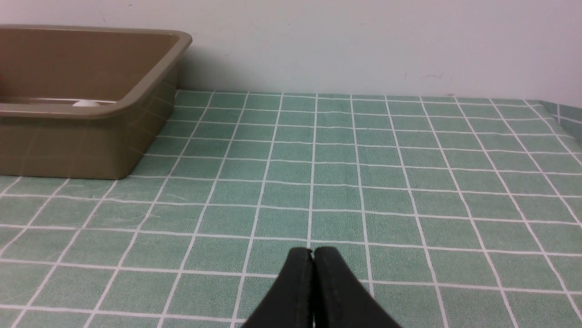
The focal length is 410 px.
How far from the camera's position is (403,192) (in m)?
0.407

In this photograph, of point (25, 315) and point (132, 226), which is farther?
point (132, 226)

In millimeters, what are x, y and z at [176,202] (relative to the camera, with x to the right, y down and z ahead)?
(-116, 29, 388)

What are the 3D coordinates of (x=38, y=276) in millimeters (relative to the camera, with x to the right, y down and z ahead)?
(-197, 79, 312)

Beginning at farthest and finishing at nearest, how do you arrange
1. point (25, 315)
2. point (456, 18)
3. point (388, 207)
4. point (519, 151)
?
1. point (456, 18)
2. point (519, 151)
3. point (388, 207)
4. point (25, 315)

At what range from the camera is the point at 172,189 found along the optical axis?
40.3 centimetres

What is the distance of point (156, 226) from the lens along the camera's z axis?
359 millimetres

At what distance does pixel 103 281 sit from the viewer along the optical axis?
310 millimetres

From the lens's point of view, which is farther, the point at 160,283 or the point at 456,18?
the point at 456,18

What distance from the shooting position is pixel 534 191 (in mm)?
412

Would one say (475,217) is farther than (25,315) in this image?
Yes

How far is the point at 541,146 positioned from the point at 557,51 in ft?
0.514

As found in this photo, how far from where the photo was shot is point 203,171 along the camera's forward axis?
429mm

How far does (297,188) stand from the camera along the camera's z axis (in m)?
0.409

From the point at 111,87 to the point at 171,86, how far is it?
0.316 feet

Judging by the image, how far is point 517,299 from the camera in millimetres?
303

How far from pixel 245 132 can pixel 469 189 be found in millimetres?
259

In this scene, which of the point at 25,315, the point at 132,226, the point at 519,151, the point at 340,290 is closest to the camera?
the point at 340,290

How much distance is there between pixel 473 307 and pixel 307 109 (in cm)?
33.5

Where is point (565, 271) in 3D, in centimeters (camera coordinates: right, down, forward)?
(20.9, 7.8, 32.5)

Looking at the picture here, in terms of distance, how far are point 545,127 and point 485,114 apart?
0.235ft

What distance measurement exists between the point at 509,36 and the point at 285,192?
0.375 meters

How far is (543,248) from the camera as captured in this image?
34.6 centimetres
